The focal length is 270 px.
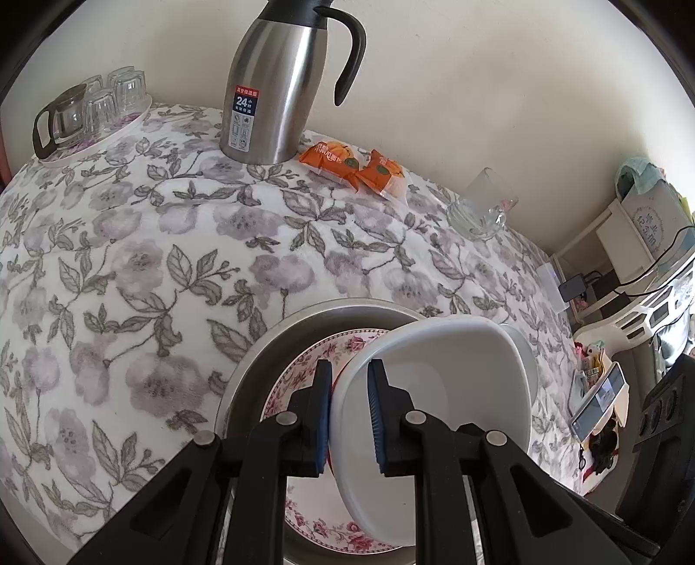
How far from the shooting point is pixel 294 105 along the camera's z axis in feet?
0.91

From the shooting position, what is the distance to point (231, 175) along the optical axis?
0.31m

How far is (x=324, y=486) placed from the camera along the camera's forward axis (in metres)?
0.16

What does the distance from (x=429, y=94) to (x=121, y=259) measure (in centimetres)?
53.3

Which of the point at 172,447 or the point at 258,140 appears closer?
the point at 172,447

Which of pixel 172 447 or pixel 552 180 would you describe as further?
pixel 552 180

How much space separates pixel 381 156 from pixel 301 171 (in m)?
0.13

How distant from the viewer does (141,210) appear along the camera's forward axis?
0.762 feet

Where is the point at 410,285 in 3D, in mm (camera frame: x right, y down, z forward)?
(80, -17, 327)

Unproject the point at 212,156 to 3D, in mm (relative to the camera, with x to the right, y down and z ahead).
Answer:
(-196, -209, 315)

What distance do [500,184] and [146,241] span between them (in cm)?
51.7

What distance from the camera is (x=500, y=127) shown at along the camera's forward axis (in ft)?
1.25

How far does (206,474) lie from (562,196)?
77.6 centimetres

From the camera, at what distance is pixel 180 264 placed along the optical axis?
233 millimetres

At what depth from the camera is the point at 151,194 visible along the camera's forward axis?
0.817 feet

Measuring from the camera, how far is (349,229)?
0.33 metres

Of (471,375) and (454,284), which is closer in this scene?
(471,375)

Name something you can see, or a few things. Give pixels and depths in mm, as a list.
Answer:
- steel flask (269, 87): 237 mm
- floral cloth (130, 261): 210 mm
